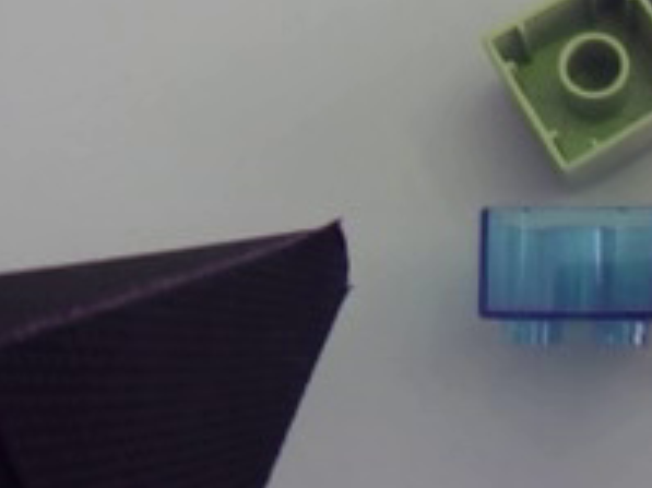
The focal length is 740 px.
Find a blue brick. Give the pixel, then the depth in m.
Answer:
(571, 263), 0.118 m

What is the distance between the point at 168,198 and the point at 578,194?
98 millimetres

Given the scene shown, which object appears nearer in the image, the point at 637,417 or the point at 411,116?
the point at 637,417

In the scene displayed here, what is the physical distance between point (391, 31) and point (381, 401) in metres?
0.084

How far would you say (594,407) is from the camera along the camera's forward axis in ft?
0.464

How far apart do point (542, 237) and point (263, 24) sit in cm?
9.6

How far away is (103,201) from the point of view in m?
0.192

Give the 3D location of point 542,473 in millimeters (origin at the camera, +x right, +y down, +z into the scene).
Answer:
(40, 48, 144)

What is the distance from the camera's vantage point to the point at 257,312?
9.1 cm

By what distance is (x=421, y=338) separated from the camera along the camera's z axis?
156 millimetres

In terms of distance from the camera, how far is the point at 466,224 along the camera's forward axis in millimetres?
155

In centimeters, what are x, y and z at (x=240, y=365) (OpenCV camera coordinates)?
(-1.1, 1.4, 8.8)

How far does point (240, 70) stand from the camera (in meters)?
0.181

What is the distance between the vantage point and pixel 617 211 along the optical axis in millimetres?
116

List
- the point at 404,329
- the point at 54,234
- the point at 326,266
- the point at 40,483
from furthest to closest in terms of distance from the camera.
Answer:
the point at 54,234
the point at 404,329
the point at 326,266
the point at 40,483

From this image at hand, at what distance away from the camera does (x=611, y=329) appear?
0.128 meters

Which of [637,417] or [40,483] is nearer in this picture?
[40,483]

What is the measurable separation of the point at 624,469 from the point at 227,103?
0.402 ft
